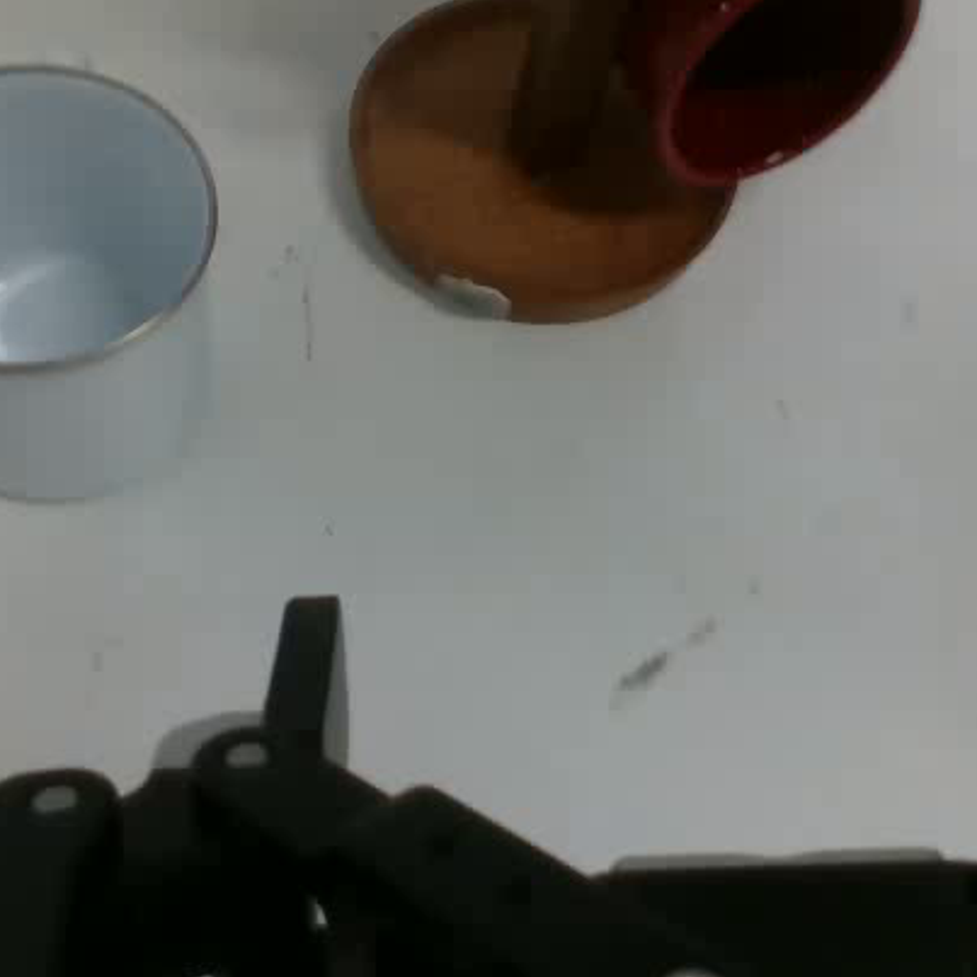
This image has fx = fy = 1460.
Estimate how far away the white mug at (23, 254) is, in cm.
46.3
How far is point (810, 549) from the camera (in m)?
0.517
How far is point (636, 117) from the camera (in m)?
0.582
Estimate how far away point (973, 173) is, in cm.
60.8
